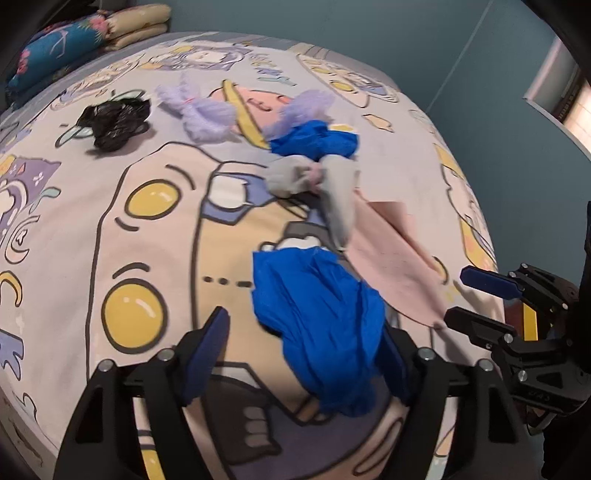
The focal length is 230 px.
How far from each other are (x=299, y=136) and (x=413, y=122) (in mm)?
317

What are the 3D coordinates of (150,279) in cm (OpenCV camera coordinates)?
(-8.5, 1.7, 11.3)

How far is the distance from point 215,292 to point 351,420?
0.105 m

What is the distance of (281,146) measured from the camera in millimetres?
171

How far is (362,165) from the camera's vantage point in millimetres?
227

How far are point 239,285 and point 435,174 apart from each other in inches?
11.03

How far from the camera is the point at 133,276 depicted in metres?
0.111

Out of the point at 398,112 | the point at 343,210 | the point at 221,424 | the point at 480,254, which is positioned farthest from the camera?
the point at 398,112

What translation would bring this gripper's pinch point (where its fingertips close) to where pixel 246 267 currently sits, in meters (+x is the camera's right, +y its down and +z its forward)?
(-0.029, -0.025, 0.002)

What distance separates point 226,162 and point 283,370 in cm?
16.8

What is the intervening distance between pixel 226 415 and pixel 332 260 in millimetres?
96

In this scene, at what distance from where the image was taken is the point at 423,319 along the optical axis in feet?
0.461

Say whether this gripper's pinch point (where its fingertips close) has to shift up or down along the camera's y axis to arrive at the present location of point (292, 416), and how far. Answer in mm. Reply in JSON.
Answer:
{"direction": "down", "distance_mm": 49}

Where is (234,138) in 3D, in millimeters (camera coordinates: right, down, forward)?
(-62, -114, 206)

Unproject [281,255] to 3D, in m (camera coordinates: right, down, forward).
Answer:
(-0.008, 0.002, 0.120)

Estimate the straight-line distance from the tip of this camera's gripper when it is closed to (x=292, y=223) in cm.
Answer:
6.2

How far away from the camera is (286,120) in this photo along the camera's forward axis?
0.188 metres

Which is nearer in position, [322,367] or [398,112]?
[322,367]

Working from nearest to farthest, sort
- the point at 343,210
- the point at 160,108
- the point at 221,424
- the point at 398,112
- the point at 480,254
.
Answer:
1. the point at 221,424
2. the point at 343,210
3. the point at 480,254
4. the point at 160,108
5. the point at 398,112

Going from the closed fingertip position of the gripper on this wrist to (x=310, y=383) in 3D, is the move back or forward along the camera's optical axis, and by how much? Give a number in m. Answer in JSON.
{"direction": "back", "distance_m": 0.037}

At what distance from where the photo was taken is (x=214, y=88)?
261mm

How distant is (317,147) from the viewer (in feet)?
0.608

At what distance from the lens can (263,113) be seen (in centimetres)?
24.6

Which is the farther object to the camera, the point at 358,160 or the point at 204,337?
the point at 358,160

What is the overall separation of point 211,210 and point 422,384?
0.502 feet

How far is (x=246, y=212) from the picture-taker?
153 millimetres

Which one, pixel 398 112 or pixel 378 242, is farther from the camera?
pixel 398 112
